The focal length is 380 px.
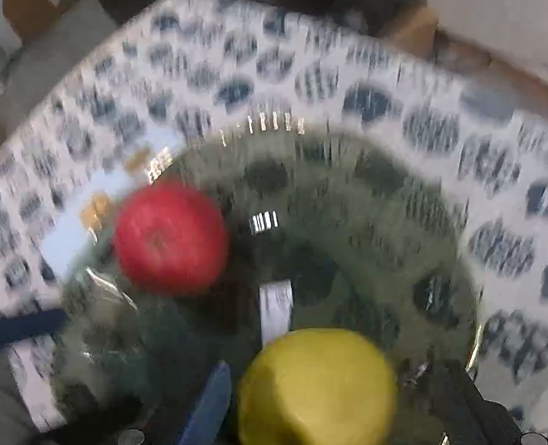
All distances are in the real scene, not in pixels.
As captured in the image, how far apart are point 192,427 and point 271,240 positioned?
0.179 m

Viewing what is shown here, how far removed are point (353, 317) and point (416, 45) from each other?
2.461 feet

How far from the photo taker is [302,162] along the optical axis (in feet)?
0.891

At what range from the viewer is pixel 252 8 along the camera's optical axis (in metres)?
0.359

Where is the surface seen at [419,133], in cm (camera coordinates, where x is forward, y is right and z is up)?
(24.6, 9.8, 6.4)

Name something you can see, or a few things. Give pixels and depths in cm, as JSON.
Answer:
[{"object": "yellow-green apple", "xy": [318, 404], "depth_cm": 12.8}]

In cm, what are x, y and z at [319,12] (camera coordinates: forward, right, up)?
(73.8, 8.3, 46.5)

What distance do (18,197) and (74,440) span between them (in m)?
0.357

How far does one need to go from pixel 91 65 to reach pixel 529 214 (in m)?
0.504

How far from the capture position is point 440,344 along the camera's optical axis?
18.0 centimetres

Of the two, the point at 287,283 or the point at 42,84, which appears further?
the point at 42,84

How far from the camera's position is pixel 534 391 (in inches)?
5.54

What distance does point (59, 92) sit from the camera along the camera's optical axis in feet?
1.370

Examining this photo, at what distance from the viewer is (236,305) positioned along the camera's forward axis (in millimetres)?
239

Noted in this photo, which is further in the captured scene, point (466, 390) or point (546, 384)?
point (546, 384)

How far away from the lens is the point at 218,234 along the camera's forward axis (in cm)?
22.5

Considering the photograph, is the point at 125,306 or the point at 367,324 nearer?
the point at 367,324

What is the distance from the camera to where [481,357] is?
0.165 meters
